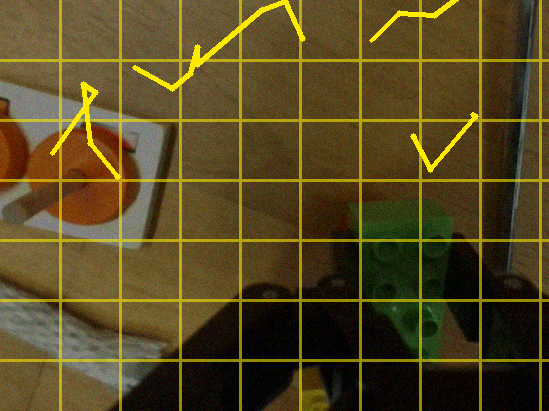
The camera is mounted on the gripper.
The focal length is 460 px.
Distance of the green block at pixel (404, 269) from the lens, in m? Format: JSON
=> {"answer_m": 0.154}
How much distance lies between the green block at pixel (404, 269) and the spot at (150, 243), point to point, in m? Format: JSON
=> {"answer_m": 0.112}
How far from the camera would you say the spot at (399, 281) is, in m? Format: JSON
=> {"answer_m": 0.155}
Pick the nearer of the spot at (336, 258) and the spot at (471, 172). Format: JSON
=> {"answer": "spot at (336, 258)"}
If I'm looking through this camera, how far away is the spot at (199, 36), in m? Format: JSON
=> {"answer_m": 0.183}
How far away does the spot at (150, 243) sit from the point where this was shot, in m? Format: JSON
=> {"answer_m": 0.208}
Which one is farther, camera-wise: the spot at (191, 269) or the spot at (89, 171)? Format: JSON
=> {"answer": "spot at (191, 269)"}
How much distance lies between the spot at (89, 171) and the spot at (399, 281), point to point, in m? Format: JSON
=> {"answer_m": 0.118}
